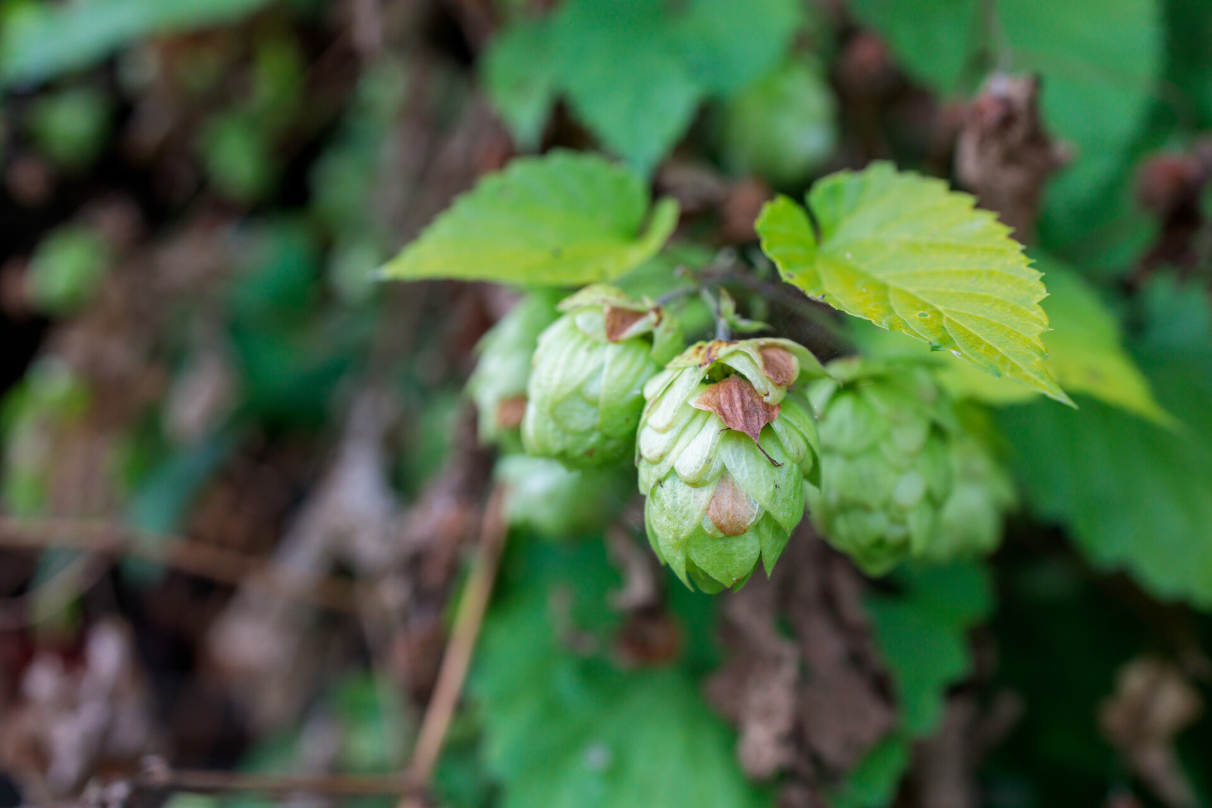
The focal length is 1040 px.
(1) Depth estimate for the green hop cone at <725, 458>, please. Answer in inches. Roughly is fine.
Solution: 5 inches or so.
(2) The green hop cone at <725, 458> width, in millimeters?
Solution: I'd say 20 millimeters.
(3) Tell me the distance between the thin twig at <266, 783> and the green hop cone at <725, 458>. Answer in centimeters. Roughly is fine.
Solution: Roughly 13 centimeters in a straight line.
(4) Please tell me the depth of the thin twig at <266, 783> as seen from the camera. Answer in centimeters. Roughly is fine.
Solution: Looks like 20 centimeters.
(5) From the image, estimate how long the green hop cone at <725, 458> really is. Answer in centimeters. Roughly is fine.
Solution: Around 3 centimeters, longest side.
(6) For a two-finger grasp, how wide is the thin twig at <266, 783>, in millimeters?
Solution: Looks like 3 millimeters.
